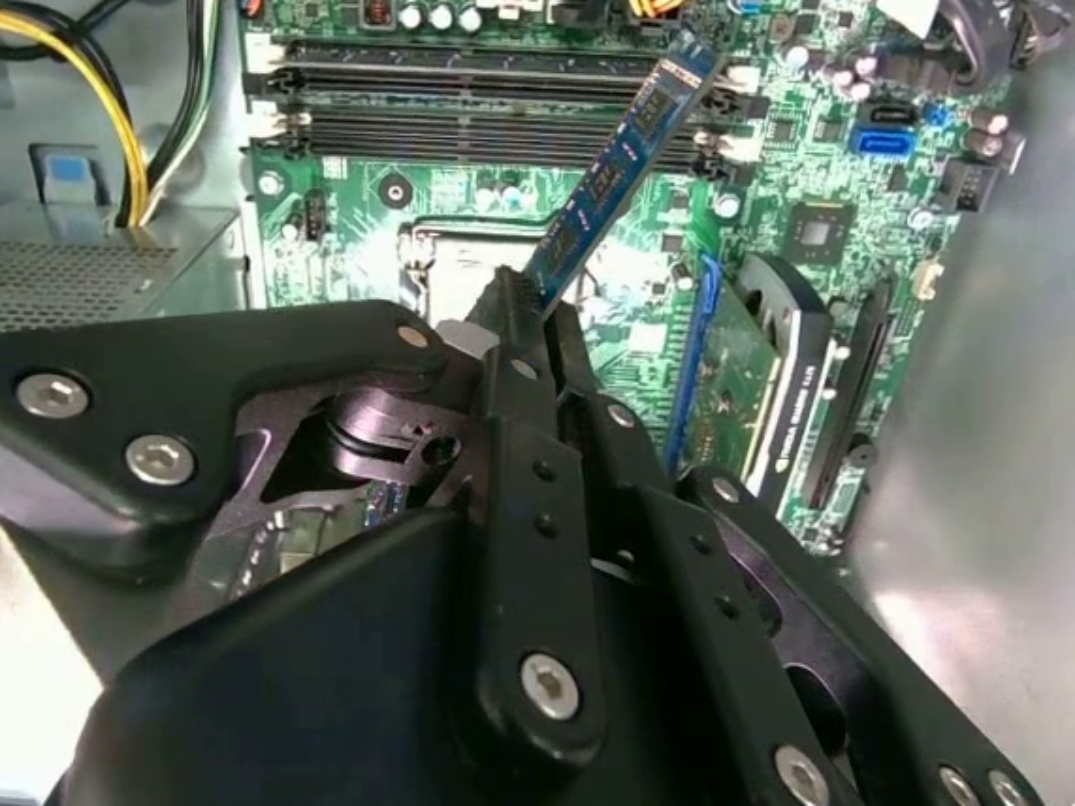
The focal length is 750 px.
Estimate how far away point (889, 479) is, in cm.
29.8
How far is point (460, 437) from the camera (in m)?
0.120
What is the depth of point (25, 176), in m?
0.271
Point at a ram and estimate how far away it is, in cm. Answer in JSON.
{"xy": [614, 170], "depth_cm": 16.2}
